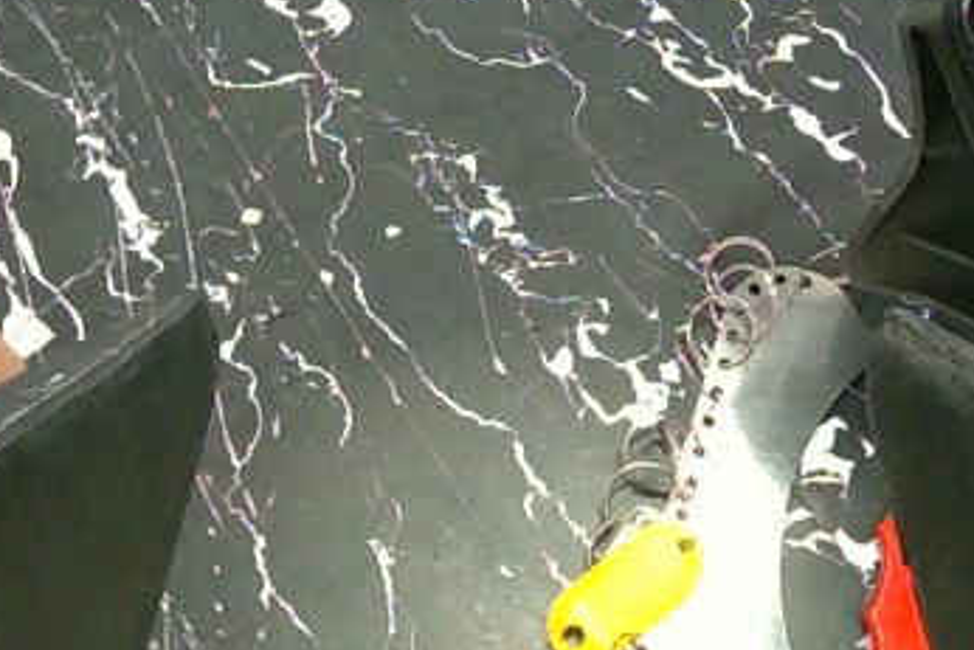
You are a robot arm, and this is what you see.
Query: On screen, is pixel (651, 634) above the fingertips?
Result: No.
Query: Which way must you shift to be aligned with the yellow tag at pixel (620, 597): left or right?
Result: Right.
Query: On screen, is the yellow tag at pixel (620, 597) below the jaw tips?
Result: Yes.
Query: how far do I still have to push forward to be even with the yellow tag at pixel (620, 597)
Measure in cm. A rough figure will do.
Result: Around 3 centimetres to go.
